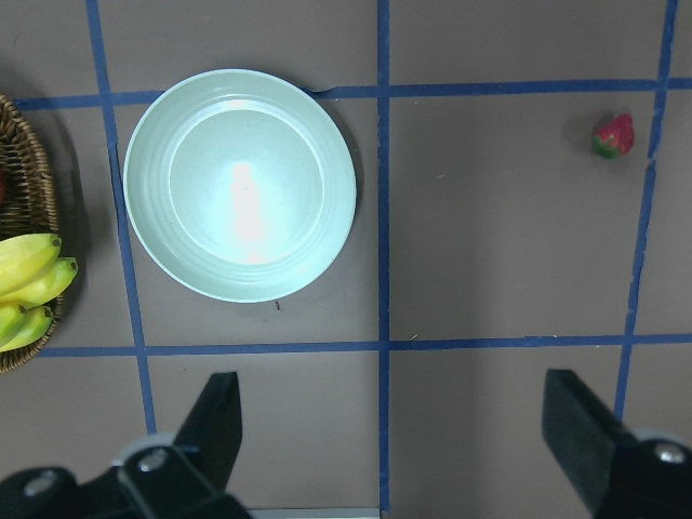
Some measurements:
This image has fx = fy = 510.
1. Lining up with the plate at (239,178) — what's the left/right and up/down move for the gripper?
11.9 cm left, then 4.8 cm up
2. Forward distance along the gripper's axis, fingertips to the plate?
29.8 cm
